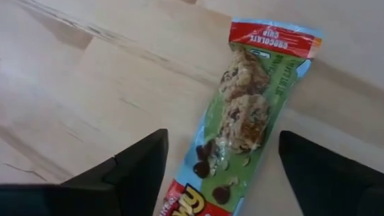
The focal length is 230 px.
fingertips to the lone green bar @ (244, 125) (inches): 0.6
